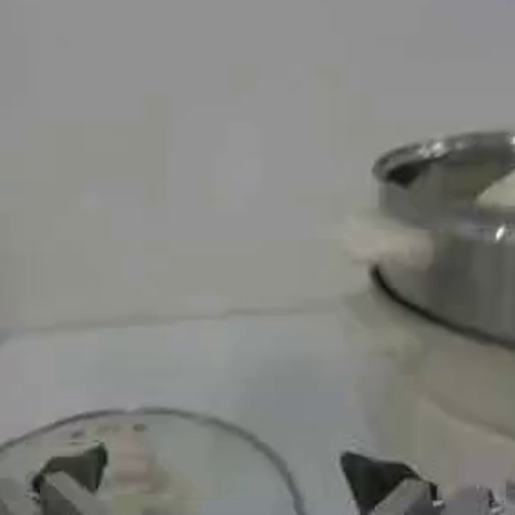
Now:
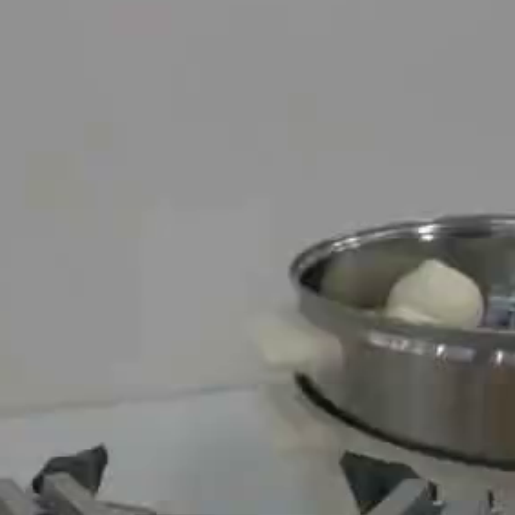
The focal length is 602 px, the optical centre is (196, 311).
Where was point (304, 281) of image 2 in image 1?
[389, 179]
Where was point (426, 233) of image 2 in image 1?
out of view
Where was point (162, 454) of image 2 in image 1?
[227, 370]
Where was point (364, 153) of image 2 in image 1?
[451, 66]
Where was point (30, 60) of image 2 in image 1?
out of view
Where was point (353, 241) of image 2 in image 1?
[440, 147]
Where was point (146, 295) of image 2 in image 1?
[214, 215]
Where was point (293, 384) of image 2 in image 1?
[371, 289]
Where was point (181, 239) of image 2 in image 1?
[252, 157]
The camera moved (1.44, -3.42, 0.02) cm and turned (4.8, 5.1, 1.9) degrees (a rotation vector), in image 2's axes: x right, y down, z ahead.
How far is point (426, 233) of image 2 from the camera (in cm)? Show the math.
In image 1: out of view, so can't triangulate
Depth by eye ≈ 50.8 cm
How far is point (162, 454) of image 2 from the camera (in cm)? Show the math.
In image 1: (227, 370)
Lens distortion: small
With the camera's turn undone = (227, 370) rotated by (-4.8, -5.1, -1.9) degrees = (176, 421)
Shift in y = 421 - 454 = -33 px
Pixels from centre = 421 - 311 = 110 px
Depth = (focal length * move down - pixels from centre * move ahead) / shift = (602 * (-3.42) - 110 * 0.02) / (-33) = (-2058.84 - 2.2) / (-33) = -2061.04 / (-33) = 62.5 cm
